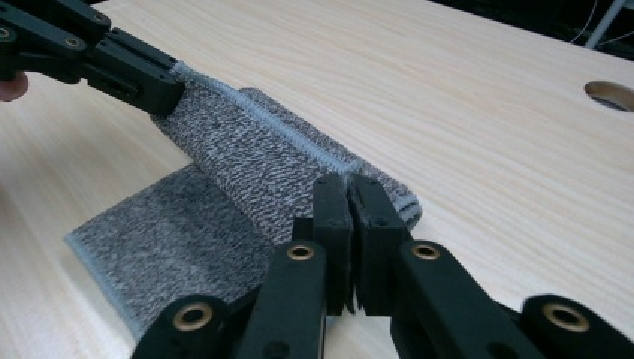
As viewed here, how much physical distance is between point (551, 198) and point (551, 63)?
20.0 cm

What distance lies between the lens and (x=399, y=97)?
0.290 metres

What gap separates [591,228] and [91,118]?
0.373 meters

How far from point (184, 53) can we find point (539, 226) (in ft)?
1.153

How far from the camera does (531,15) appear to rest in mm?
1578

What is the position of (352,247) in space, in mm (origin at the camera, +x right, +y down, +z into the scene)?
(9, 17, 81)

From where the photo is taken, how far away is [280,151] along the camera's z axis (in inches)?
4.68

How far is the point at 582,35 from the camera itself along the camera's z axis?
163.0cm

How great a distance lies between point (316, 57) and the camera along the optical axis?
335 mm

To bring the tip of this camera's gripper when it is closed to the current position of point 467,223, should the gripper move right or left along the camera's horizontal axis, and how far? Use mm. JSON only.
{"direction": "right", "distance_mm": 85}

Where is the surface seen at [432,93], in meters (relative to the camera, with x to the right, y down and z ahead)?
(0.106, -0.078, 0.296)

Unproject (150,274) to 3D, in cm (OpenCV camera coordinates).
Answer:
(-8.8, 5.1, 17.2)

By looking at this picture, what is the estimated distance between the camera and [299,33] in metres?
0.373

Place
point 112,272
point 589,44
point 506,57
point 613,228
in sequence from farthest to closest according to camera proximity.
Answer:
point 589,44
point 506,57
point 613,228
point 112,272

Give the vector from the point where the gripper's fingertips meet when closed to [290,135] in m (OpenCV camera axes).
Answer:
(-0.019, -0.023, 0.013)

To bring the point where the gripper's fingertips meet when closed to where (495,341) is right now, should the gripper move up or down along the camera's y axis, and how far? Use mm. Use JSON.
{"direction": "down", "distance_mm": 16}

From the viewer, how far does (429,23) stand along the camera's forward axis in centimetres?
39.6

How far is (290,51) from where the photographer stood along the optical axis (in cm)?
34.4

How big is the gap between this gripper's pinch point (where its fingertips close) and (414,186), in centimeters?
12.4

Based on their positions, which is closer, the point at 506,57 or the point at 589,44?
the point at 506,57

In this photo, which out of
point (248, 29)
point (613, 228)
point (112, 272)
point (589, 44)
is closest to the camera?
point (112, 272)

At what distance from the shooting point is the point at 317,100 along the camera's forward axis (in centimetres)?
28.6

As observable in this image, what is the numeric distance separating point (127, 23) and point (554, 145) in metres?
0.464

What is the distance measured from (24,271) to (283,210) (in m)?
0.174

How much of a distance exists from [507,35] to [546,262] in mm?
306

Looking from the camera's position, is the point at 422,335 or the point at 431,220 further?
the point at 431,220

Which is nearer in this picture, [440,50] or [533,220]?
[533,220]
